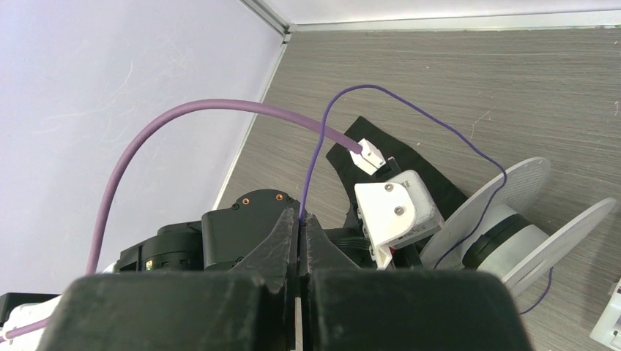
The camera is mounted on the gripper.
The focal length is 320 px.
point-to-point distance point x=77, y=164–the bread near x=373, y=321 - Not in this picture
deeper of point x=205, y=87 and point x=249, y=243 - Point x=205, y=87
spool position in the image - x=512, y=234
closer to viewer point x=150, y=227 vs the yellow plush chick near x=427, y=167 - Yellow plush chick not found
